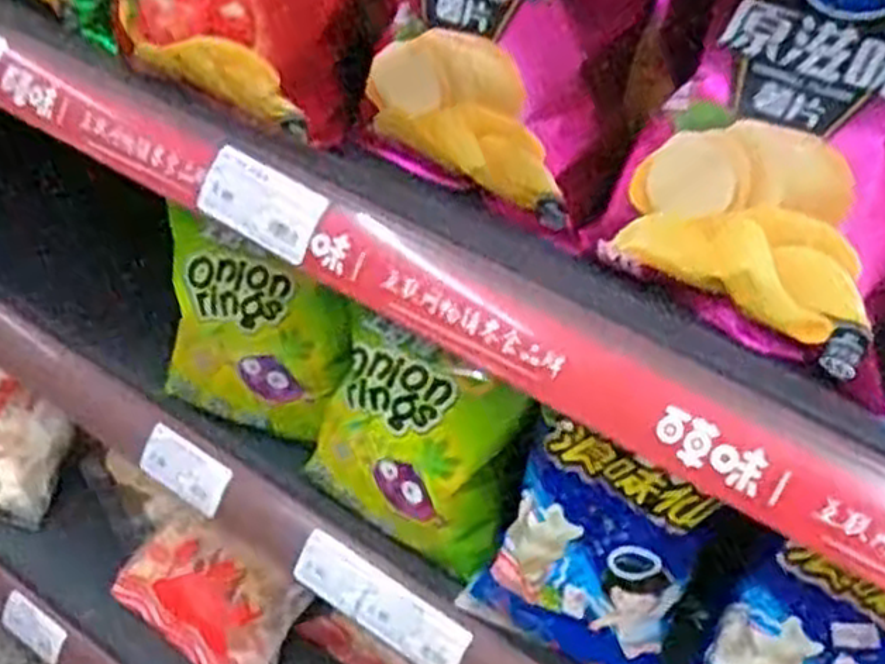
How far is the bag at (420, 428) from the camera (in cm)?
64.9
